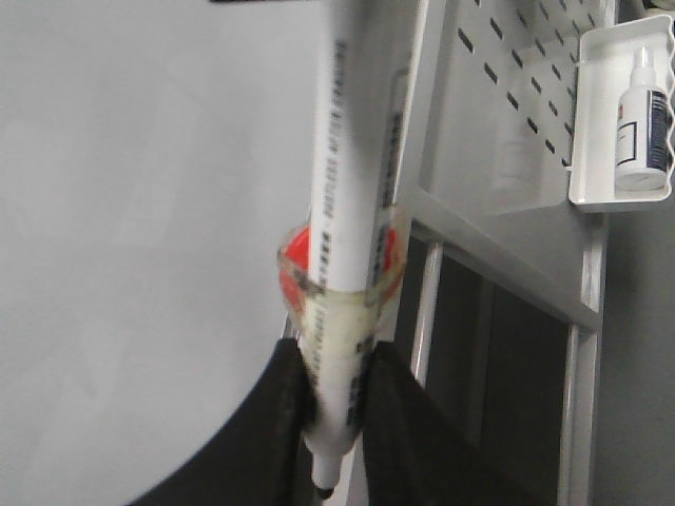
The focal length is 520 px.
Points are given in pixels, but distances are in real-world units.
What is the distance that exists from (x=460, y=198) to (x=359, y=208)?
281mm

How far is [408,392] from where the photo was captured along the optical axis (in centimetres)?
9.0

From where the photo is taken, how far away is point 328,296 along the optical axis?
0.088 meters

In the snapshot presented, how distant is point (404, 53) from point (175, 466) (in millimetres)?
205

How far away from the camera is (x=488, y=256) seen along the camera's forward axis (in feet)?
1.191

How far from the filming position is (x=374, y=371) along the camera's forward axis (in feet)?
0.325

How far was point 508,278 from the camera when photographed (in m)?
0.389

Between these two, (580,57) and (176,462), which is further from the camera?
(580,57)

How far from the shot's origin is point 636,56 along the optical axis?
1.749 feet

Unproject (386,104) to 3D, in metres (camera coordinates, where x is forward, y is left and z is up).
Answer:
(0.070, -0.007, 0.017)

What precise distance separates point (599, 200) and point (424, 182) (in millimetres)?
278

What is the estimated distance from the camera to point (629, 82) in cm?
52.8

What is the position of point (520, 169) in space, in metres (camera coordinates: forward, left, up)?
(0.435, -0.152, 0.052)

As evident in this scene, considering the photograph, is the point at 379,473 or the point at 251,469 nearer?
the point at 251,469

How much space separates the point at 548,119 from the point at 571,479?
0.329 m

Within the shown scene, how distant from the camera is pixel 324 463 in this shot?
110 mm

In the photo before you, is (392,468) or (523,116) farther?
(523,116)
